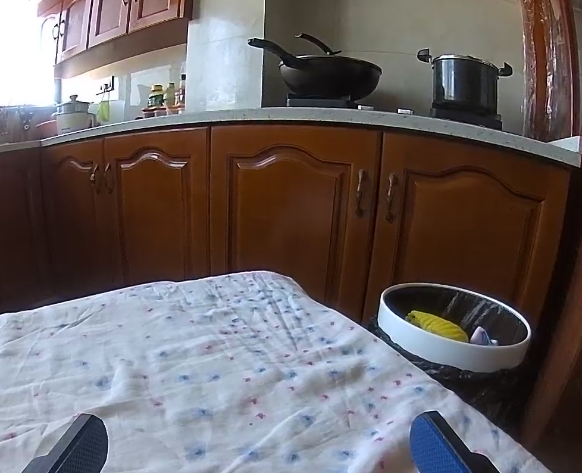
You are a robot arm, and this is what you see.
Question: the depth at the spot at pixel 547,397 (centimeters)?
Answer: 71.1 cm.

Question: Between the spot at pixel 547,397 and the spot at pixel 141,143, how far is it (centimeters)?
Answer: 136.0 cm.

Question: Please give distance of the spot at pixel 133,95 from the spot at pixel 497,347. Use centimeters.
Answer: 190.8 cm.

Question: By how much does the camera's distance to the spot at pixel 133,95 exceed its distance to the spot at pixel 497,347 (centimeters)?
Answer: 137.0 cm.

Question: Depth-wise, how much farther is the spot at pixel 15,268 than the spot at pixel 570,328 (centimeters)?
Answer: 56.4 cm.

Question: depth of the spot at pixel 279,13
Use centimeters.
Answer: 123.5 cm.

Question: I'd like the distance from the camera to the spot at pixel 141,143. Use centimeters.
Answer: 109.4 cm.

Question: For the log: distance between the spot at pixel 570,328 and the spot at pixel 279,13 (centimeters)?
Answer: 136.2 cm.

